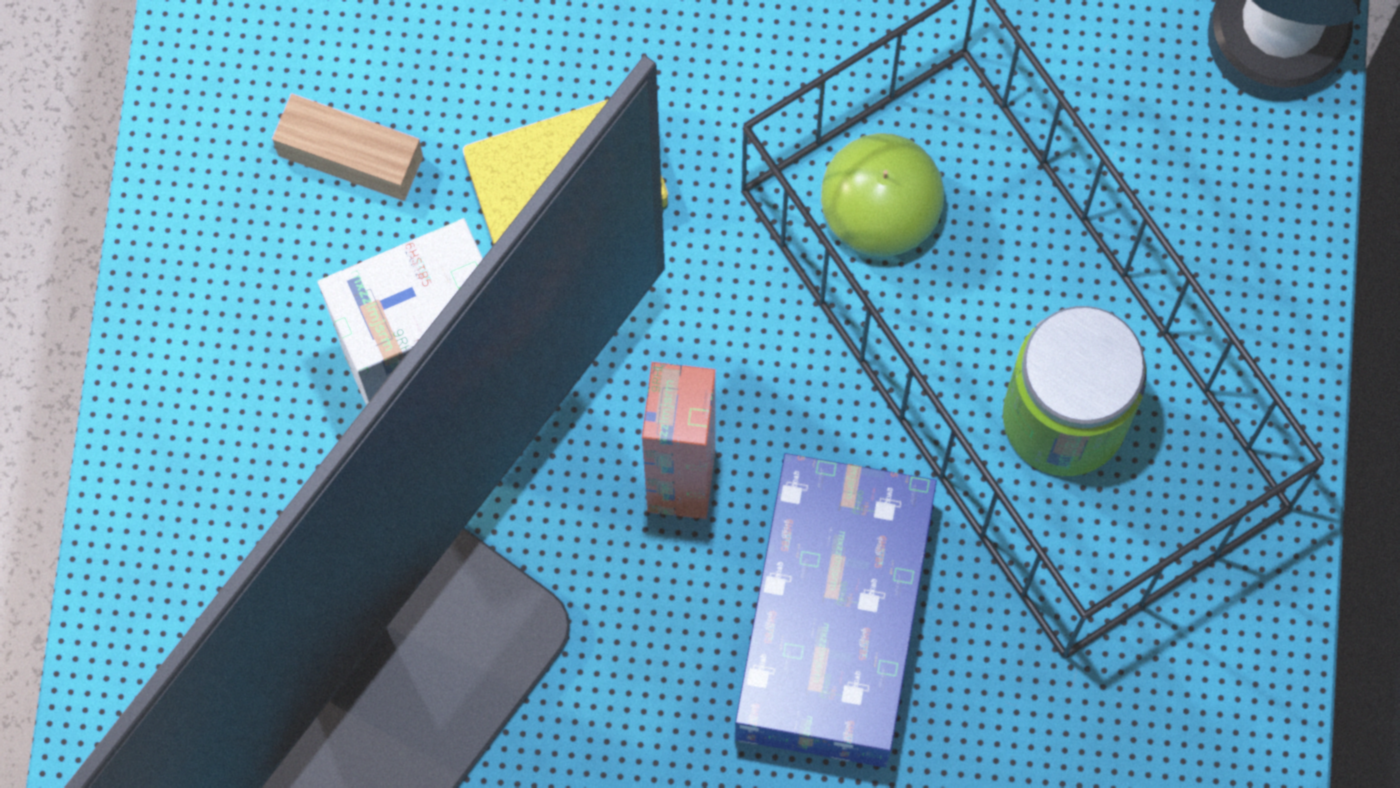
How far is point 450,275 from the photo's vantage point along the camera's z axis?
2166 mm

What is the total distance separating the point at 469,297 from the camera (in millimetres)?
1866

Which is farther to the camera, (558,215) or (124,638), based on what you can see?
(124,638)

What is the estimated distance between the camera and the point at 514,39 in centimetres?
238.9

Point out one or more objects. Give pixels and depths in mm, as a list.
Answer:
- block [348, 147]: 2334 mm
- monitor [379, 535]: 2025 mm

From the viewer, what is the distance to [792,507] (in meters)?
2.24

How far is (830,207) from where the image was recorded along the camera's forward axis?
90.79 inches

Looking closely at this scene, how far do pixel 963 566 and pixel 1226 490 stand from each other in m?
0.17

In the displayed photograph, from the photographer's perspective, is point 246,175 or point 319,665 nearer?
point 319,665

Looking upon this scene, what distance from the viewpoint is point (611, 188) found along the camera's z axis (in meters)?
1.99

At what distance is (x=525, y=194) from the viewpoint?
233.4 cm

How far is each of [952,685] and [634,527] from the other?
0.22 metres

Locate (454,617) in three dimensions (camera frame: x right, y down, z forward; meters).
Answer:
(-0.153, 0.139, 2.282)

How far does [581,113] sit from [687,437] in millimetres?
313

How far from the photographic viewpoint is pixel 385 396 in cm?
185.3

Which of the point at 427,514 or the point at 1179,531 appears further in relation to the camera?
the point at 1179,531

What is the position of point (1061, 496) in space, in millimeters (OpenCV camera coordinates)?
(228, 65, 2311)

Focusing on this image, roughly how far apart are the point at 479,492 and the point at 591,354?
111 millimetres
